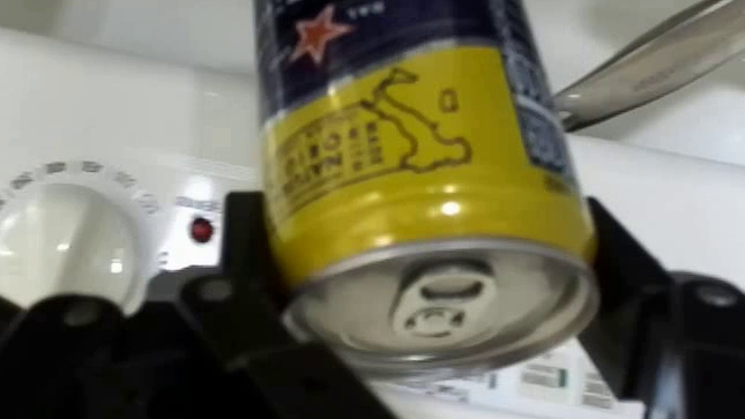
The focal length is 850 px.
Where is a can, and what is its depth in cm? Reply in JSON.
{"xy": [426, 211], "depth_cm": 13.1}
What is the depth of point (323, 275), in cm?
13.5
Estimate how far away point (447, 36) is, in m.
0.15
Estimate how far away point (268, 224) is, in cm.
15.0
